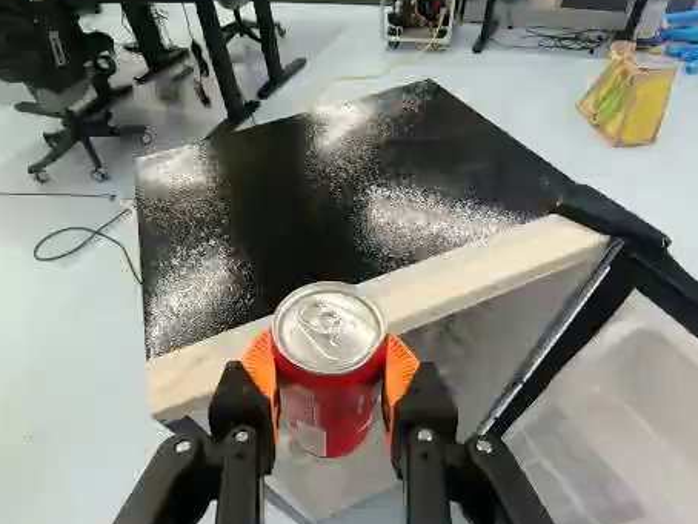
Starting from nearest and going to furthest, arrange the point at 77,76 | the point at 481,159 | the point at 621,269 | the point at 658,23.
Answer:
1. the point at 621,269
2. the point at 481,159
3. the point at 77,76
4. the point at 658,23

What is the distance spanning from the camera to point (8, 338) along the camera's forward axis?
1.256 metres

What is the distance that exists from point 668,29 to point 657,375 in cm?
327.5

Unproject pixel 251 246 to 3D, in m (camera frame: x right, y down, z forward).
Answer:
(-0.102, -0.016, 0.381)

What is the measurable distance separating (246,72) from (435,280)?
287.7 centimetres

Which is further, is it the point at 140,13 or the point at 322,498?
the point at 140,13

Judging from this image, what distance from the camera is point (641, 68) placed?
1.735 m

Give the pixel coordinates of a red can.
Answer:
[332, 404]

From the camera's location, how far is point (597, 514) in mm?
427

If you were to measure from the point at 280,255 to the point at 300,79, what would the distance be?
8.462ft

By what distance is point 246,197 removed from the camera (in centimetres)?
43.6

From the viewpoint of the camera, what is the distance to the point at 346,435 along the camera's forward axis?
0.648 ft

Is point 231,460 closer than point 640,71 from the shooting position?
Yes

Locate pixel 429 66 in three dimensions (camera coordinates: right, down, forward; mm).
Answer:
(550, -1333, 2638)

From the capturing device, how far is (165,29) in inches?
134.03

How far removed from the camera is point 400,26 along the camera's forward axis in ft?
9.067

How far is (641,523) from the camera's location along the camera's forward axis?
0.375 meters

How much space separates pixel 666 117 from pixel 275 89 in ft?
7.419
